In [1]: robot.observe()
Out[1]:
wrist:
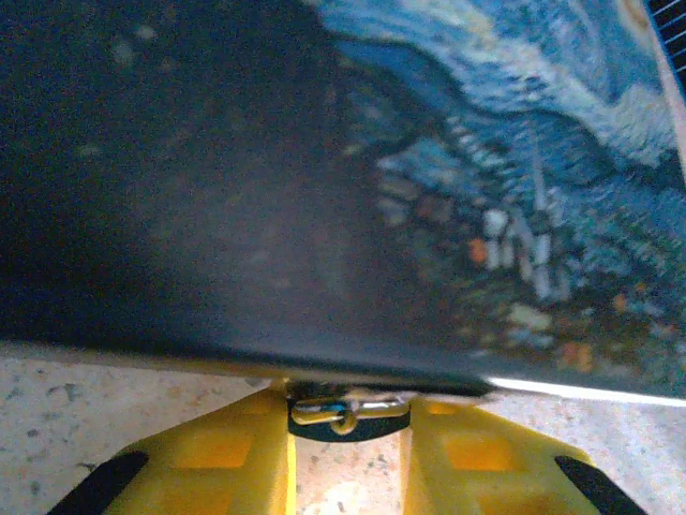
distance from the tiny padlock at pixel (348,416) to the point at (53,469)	5.8cm
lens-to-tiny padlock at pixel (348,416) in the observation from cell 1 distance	8.7cm
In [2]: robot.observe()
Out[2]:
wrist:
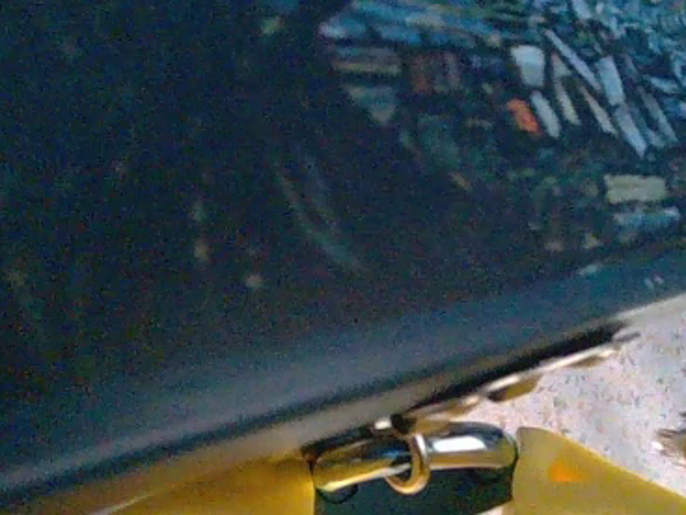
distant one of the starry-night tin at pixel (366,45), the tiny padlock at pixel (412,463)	The tiny padlock
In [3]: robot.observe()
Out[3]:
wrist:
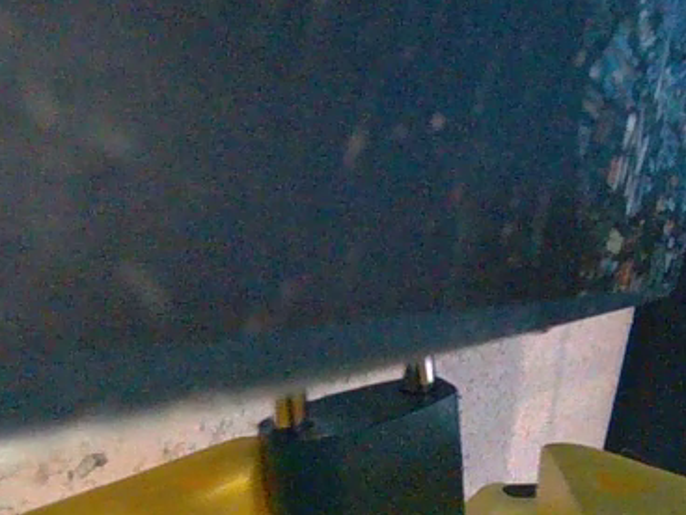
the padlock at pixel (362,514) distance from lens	8.4cm
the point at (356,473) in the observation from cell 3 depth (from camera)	8.3cm
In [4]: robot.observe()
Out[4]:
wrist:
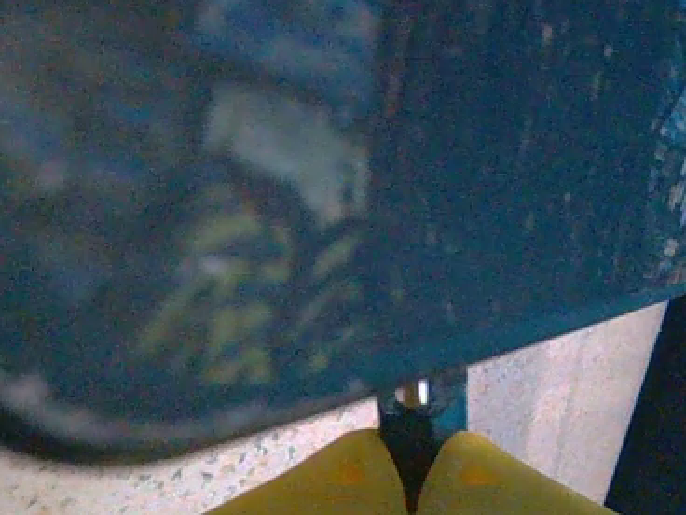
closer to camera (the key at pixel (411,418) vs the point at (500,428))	The key at pixel (411,418)
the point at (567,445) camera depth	43.1cm
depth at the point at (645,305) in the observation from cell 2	6.2cm
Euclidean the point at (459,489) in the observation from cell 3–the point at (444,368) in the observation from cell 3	15.9cm
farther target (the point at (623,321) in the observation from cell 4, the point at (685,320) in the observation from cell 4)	The point at (685,320) in the observation from cell 4
